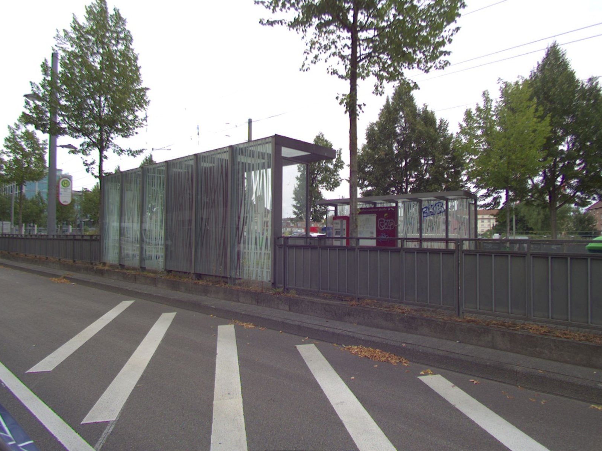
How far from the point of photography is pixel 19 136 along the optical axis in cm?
1858

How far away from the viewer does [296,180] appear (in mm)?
20353

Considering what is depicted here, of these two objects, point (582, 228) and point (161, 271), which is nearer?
point (161, 271)

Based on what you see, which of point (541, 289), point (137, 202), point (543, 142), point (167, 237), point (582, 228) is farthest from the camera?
point (582, 228)

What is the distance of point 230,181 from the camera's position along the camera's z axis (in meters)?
7.31

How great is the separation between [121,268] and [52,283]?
242 centimetres

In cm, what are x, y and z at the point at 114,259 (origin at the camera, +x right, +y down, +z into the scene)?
(-547, 96, 1088)

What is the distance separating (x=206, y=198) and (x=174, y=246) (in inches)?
62.3

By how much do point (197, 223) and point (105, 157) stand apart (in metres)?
6.35

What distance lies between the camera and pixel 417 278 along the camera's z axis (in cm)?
486

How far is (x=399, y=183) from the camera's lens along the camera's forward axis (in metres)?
29.2

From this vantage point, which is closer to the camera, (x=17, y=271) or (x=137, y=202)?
(x=137, y=202)

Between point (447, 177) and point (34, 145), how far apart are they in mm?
25225

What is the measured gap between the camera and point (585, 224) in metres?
80.2

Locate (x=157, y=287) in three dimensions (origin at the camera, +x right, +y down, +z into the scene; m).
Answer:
(-3.34, 1.40, 8.69)

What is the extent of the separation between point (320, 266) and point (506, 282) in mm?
2573

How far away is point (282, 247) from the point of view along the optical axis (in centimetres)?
633

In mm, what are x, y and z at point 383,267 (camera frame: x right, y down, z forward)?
(1125, 564, 5190)

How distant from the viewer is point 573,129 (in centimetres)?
2216

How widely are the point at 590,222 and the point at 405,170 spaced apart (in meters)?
69.9

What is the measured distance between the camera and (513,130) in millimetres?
14404

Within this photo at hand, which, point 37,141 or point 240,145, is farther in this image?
point 37,141

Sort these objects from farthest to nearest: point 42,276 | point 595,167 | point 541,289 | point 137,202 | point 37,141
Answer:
point 595,167
point 37,141
point 42,276
point 137,202
point 541,289
